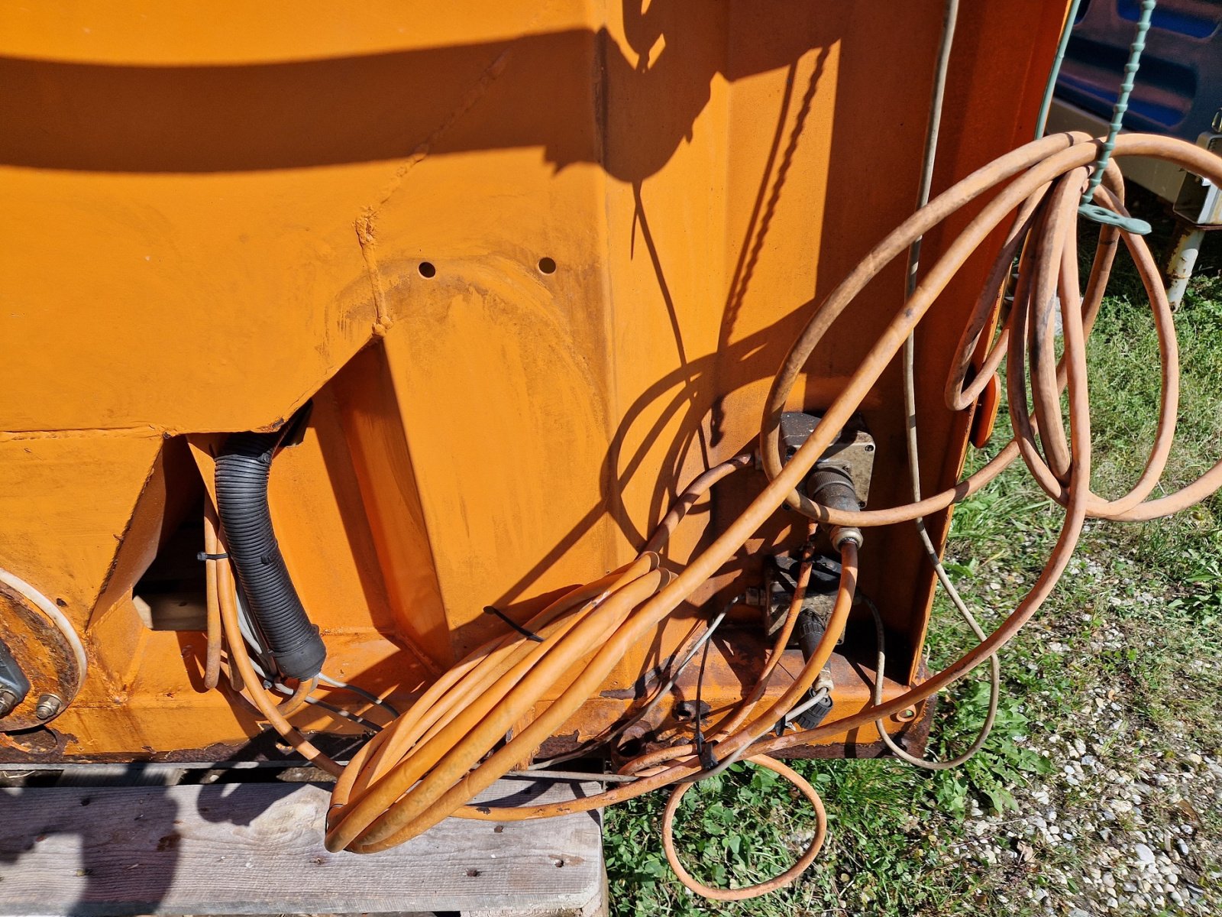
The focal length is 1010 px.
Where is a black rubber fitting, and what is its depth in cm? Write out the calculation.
Location: (263, 555)
Edge pixels: (231, 435), (297, 678)
Size in the image = sqrt((297 - 231)**2 + (678 - 435)**2) = 252 px
Real size ~ 26.3 cm
Distance from the camera = focal length * real size / size in the image = 1010 * 26.3 / 252 = 105.4 cm
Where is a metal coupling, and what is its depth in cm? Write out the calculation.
Location: (836, 499)
Edge pixels: (822, 468), (858, 547)
Size in the image = sqrt((858 - 822)**2 + (547 - 468)**2) = 87 px
Real size ~ 9.2 cm
Distance from the camera = focal length * real size / size in the image = 1010 * 9.2 / 87 = 106.8 cm
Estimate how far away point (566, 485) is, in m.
1.017
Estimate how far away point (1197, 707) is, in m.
1.441
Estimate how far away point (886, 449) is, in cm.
118.7
